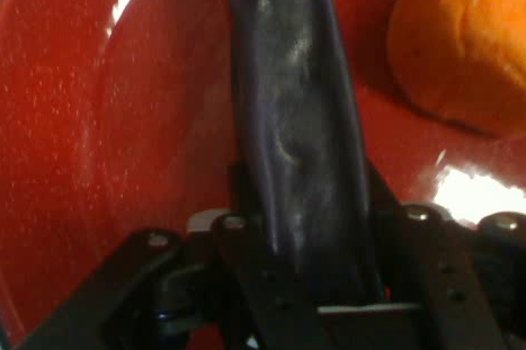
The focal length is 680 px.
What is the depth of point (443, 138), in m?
0.223
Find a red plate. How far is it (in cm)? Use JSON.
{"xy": [98, 135], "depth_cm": 22.4}
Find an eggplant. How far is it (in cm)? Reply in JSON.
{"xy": [293, 96], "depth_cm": 16.3}
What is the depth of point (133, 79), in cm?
22.9
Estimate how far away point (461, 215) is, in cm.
21.8
